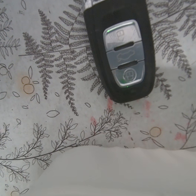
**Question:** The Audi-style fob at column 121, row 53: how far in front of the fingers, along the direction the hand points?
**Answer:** ~2.3 centimeters

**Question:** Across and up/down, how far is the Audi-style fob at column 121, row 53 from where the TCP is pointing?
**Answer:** right: 2.3 centimeters, up: 8.2 centimeters

